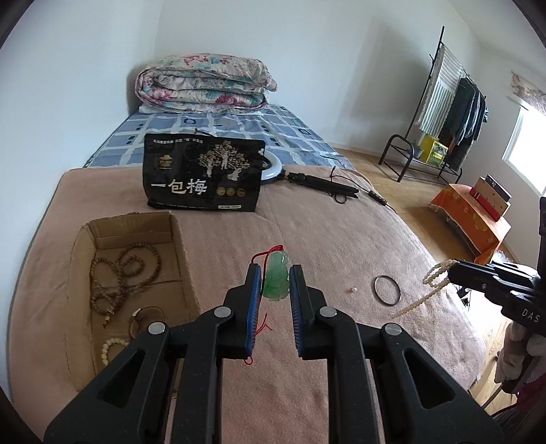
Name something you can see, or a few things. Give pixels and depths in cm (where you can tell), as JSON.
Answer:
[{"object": "white bead bracelet", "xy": [111, 348]}, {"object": "green jade pendant", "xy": [277, 278], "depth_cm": 12.0}, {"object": "black snack bag", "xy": [203, 174], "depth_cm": 38.7}, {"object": "folded floral quilt", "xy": [207, 83], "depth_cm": 88.1}, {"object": "cardboard box", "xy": [175, 240]}, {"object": "pearls", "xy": [426, 297]}]

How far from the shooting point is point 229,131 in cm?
83.0

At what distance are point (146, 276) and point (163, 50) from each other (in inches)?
59.65

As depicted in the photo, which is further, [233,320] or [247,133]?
[247,133]

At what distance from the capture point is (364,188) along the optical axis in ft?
2.204

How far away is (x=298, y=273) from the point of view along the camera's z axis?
11.0 centimetres

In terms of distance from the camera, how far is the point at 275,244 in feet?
1.314

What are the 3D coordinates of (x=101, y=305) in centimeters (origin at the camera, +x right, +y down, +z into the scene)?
(-24.5, 12.1, 21.6)

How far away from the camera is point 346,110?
170.7 cm

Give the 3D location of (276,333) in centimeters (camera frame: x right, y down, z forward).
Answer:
(0.5, 15.5, 27.1)

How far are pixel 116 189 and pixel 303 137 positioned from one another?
856 mm

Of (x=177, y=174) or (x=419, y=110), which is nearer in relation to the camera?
(x=177, y=174)

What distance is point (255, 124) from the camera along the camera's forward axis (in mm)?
965

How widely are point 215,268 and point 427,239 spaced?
1388mm

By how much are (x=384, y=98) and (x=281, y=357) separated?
228.1cm

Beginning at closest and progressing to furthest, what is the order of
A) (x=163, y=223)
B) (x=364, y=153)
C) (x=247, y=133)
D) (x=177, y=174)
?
1. (x=163, y=223)
2. (x=177, y=174)
3. (x=247, y=133)
4. (x=364, y=153)

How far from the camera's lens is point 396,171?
1.889 meters

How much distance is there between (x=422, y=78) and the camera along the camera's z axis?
1.532m
